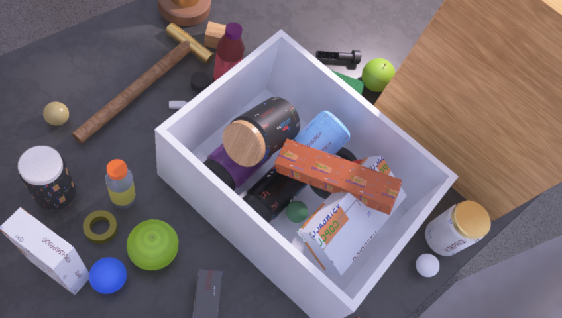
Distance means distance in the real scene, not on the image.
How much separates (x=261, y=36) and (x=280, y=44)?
204 mm

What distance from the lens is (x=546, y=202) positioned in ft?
7.098

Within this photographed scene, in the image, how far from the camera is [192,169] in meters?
0.785

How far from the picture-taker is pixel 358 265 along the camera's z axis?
92.8 cm

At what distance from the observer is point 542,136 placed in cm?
81.3

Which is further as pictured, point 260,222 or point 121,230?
point 121,230

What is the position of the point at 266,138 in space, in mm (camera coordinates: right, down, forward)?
(-22, -31, 791)

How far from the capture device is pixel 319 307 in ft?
2.638

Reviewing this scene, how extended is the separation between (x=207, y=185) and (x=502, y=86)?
0.486 metres

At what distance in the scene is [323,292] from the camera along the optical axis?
751 mm

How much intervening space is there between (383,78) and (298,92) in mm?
196

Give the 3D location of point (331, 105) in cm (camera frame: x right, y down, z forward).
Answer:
(9.2, -10.0, 94.1)

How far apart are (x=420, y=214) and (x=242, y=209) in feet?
0.929

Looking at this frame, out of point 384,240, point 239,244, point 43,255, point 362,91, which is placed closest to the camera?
point 43,255

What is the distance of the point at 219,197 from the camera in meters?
0.786

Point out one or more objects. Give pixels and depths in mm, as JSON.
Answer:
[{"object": "jar", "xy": [46, 177], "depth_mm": 767}, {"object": "hammer", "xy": [145, 81], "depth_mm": 984}, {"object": "ball", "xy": [56, 113], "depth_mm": 902}, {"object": "plug", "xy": [177, 104], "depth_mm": 991}]

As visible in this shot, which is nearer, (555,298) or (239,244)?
(239,244)

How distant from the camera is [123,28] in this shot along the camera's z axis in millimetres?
1055
